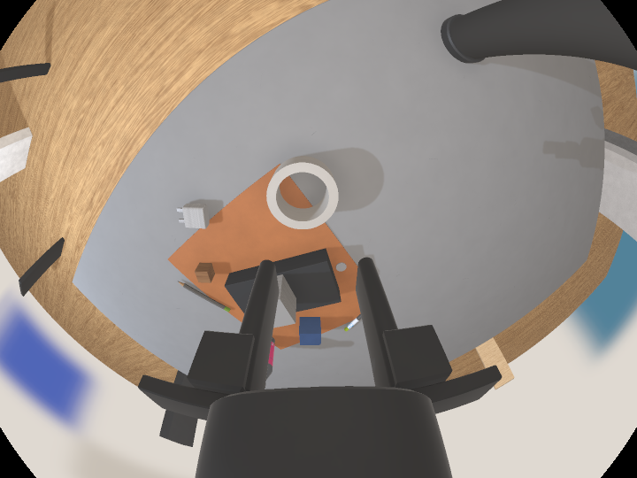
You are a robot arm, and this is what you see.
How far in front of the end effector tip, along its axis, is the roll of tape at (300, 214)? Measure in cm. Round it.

25 cm forward.

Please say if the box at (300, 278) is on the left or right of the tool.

The answer is left.

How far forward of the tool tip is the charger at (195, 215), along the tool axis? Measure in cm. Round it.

About 25 cm.

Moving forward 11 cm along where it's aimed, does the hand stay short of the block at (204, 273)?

yes

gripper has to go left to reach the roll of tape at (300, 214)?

yes

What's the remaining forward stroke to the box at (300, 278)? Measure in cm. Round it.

23 cm from the fingertips.

